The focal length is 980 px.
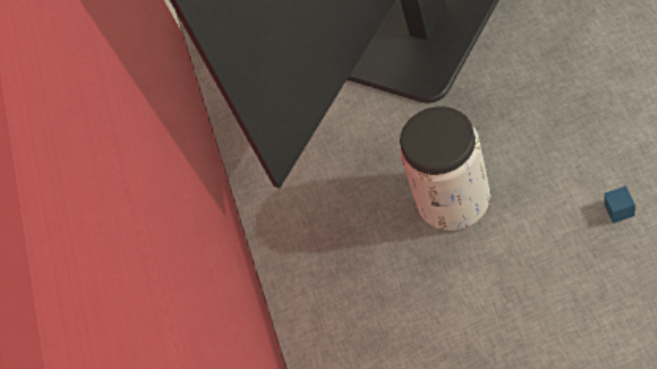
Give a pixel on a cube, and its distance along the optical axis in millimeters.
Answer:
(619, 204), 993 millimeters

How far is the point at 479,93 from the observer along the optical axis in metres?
1.138

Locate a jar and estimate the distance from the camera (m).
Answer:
(444, 167), 0.948 m

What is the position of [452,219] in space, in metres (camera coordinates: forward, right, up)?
(1.027, 0.131, -0.037)

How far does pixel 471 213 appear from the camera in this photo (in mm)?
1027

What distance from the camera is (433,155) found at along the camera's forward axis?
955 millimetres

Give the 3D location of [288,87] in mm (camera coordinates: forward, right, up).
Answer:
(986, -40, 98)

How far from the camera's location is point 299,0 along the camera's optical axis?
3.124 feet

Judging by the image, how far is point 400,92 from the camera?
1155 millimetres

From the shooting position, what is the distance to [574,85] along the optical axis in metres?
1.111

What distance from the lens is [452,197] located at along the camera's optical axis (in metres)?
0.990

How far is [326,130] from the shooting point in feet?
3.818
